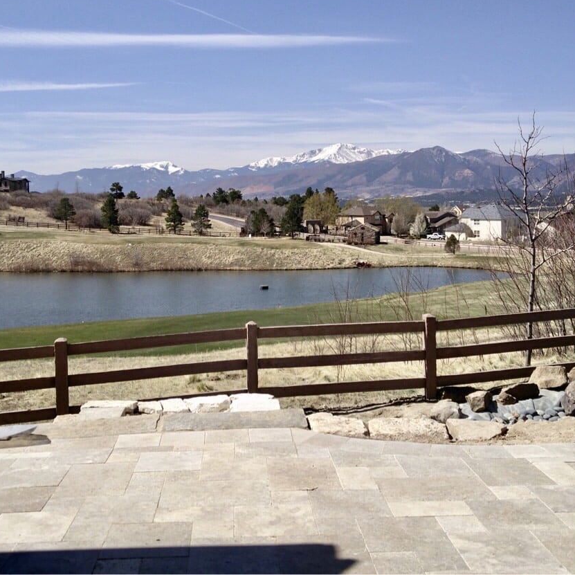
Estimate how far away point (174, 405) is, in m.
7.719
